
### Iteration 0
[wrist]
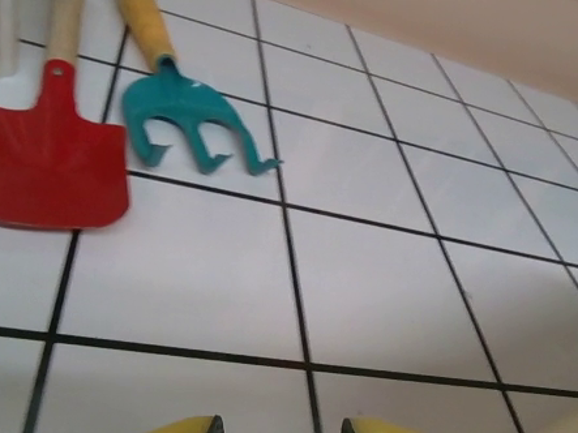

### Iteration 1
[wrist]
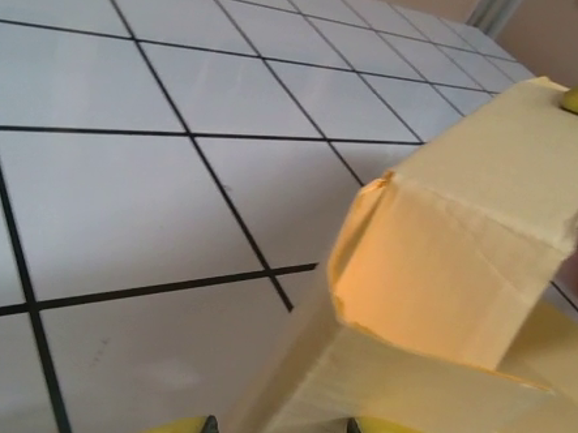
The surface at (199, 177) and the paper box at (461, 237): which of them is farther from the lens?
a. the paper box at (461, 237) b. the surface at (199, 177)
b
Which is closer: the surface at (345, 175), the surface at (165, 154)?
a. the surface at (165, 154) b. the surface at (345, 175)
a
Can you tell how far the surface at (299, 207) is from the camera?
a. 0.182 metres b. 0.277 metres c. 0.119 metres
b
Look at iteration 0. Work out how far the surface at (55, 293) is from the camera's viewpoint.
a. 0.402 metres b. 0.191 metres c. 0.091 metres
b
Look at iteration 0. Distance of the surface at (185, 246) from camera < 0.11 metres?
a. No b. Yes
a
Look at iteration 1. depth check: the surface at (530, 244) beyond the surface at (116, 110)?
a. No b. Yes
a
